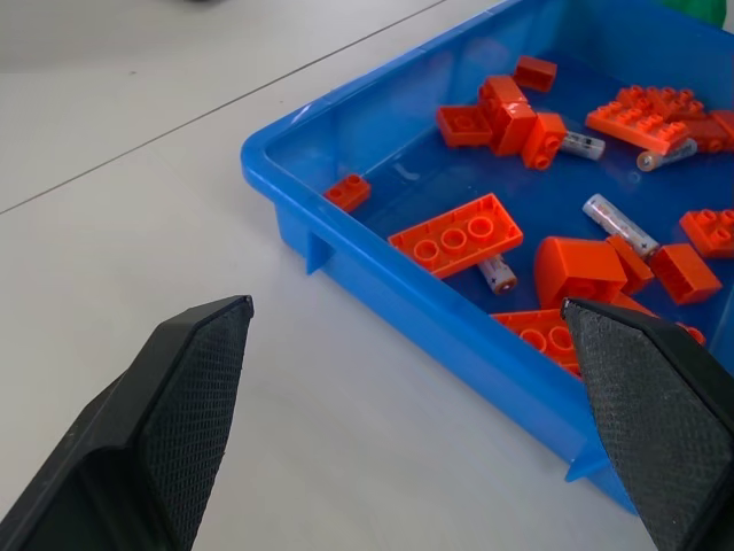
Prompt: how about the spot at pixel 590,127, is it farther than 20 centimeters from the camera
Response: Yes

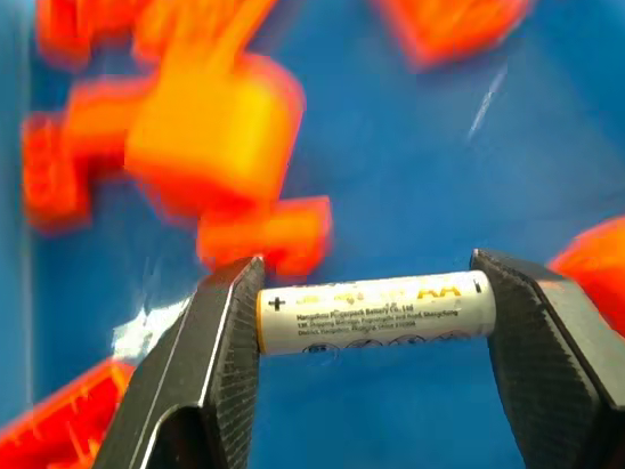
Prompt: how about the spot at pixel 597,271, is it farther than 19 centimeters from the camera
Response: No

